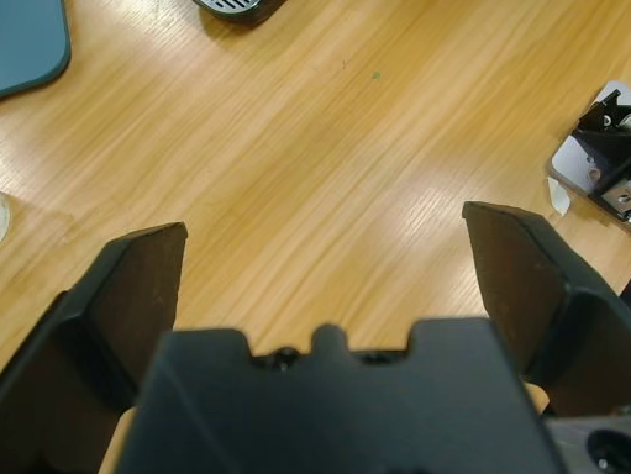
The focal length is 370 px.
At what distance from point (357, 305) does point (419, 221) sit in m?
0.089

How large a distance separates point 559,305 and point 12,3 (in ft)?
1.724

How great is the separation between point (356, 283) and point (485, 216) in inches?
7.77

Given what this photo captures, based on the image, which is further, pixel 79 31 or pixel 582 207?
pixel 79 31

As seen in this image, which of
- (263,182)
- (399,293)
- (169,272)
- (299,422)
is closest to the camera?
(299,422)

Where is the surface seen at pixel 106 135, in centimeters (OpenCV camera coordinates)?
(-18.8, -9.2, 33.6)

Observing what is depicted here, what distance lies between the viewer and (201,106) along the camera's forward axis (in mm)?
340

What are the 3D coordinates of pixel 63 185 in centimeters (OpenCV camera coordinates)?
(-22.2, -4.5, 32.6)

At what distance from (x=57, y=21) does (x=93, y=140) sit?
0.447 ft

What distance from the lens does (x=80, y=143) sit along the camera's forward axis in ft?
1.099

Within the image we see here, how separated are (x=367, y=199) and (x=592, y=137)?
19.2cm

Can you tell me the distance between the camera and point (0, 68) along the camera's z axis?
35.2 centimetres

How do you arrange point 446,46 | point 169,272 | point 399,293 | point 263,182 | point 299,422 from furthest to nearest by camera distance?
point 446,46 > point 263,182 > point 399,293 > point 169,272 > point 299,422

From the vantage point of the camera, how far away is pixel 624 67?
338mm

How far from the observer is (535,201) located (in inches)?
12.25

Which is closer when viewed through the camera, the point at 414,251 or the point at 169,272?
the point at 169,272

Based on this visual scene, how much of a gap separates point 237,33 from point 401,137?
0.186 metres

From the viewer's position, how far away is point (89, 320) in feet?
0.243

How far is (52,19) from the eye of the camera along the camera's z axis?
1.194ft

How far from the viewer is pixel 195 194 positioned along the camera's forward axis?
1.055 ft

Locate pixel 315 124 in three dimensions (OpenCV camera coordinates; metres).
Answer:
(0.000, -0.102, 0.334)

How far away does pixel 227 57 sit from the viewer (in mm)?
351

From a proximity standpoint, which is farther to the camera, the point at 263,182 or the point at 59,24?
the point at 59,24
